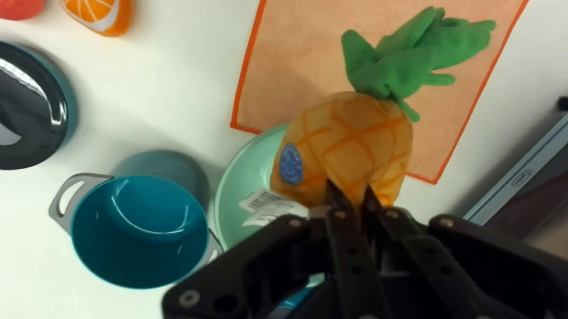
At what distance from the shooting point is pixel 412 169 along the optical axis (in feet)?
1.316

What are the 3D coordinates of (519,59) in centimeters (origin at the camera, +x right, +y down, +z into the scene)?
(27.3, -11.8, 38.1)

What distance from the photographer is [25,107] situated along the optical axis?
0.951ft

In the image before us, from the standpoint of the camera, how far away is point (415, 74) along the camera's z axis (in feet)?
0.524

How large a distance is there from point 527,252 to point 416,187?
0.321 meters

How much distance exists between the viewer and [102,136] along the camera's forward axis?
32.9 cm

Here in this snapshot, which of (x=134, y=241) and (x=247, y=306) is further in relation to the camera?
(x=134, y=241)

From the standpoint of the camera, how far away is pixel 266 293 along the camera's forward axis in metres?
0.107

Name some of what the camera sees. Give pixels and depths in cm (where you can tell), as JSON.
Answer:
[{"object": "blue label", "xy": [290, 164], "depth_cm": 17.3}, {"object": "pineapple", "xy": [351, 144], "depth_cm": 15.5}, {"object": "white tag", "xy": [261, 202]}]

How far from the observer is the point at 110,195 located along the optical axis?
0.342 m

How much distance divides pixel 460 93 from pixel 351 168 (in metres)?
0.299

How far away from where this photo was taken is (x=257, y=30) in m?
0.323

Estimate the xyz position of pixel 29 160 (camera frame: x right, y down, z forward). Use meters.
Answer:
(-0.236, 0.000, 0.302)

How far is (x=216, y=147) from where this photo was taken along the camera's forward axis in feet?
1.153

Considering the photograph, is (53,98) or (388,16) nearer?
(53,98)

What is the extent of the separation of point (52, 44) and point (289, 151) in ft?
0.884

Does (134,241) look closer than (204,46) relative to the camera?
No

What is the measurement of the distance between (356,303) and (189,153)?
0.301 m
